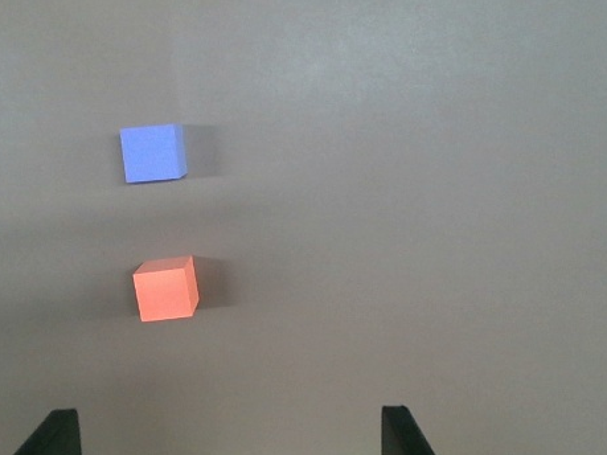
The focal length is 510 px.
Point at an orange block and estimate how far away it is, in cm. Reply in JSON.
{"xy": [165, 281], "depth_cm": 60.2}
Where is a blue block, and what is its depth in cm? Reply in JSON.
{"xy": [154, 148], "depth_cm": 56.7}
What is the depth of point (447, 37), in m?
0.596
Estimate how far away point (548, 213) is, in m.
0.637
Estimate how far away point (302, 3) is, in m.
0.590
